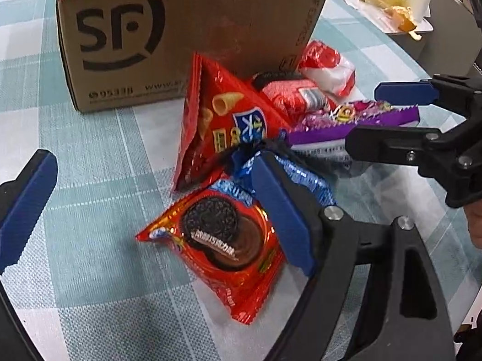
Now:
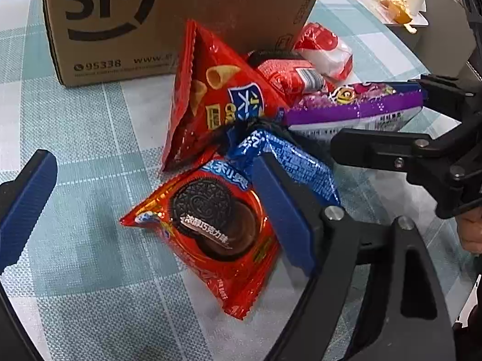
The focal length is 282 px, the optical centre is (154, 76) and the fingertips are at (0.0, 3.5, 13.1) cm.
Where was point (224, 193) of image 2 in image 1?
[230, 209]
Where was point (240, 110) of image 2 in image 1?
[244, 133]
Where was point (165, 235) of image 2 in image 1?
[177, 248]
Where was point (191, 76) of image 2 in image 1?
[198, 105]
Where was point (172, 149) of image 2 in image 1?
[182, 170]
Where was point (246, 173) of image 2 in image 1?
[250, 191]
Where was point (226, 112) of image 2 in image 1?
[231, 136]
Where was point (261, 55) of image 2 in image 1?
[265, 77]
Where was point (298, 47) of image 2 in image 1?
[301, 67]
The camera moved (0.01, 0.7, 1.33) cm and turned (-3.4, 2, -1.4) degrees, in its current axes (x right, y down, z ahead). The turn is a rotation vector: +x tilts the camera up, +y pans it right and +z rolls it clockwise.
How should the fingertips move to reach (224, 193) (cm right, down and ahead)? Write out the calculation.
Same point in image 1: (230, 209)
Lens distortion: too large to triangulate
Depth ≈ 12.7 cm
Right of the camera ≈ 3.5 cm
Down from the camera ≈ 5.7 cm
Offset = (right, down, depth) − fingertips = (3.5, 5.7, 12.7) − (0.0, 3.5, 13.1) = (3.5, 2.2, -0.4) cm
Is that point where the fingertips would close? no
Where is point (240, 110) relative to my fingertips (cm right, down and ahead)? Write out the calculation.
Same point in image 1: (244, 133)
Lens distortion: too large to triangulate
Depth ≈ 13.5 cm
Right of the camera ≈ 4.3 cm
Down from the camera ≈ 1.7 cm
Offset = (right, down, depth) − fingertips = (4.3, 1.7, 13.5) − (0.0, 3.5, 13.1) = (4.3, -1.8, 0.4) cm
Is that point where the fingertips would close? maybe
